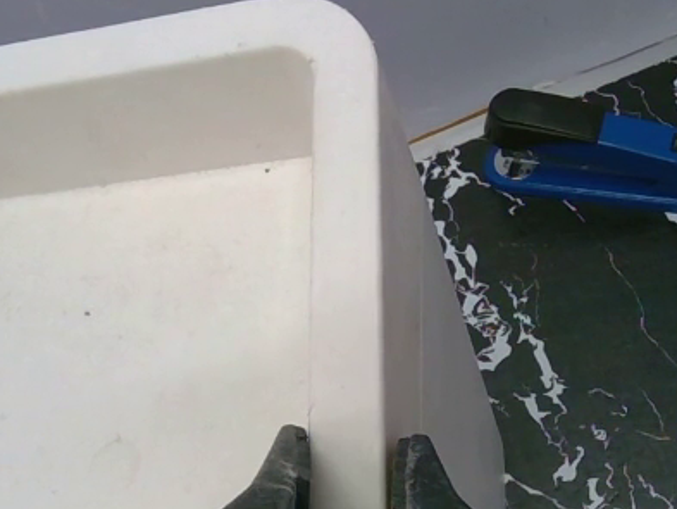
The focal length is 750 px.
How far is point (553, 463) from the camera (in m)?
0.399
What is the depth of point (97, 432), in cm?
17.9
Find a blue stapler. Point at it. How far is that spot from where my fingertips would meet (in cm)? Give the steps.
Where the fingertips would meet: at (361, 450), depth ≈ 14.9 cm
Blue stapler: at (579, 154), depth ≈ 43.5 cm
Ahead = object depth − fingertip depth = 43.5 − 14.9 = 28.6 cm
Right of the fingertips ≈ 11.2 cm
Down from the fingertips ≈ -13.8 cm
Straight-line distance = √(ahead² + right² + down²) = √(28.6² + 11.2² + (-13.8)²) = 33.7 cm
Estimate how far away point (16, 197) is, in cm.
20.6
